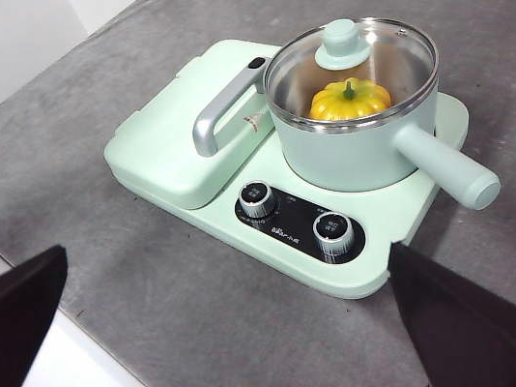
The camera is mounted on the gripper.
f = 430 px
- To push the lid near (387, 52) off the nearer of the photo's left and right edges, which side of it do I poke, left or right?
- left
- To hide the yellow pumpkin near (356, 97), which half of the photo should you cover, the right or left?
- right
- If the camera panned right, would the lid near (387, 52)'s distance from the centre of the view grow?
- no
